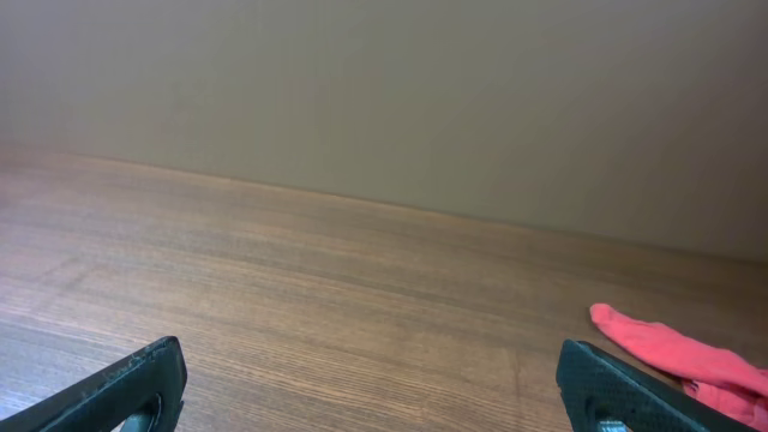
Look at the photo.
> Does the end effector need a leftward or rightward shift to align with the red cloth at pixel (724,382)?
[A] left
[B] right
[B]
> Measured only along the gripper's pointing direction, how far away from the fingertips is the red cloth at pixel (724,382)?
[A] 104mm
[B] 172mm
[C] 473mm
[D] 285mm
[B]
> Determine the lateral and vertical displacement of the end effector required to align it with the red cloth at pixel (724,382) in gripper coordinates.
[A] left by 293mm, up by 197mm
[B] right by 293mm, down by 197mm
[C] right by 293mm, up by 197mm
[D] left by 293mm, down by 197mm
[B]
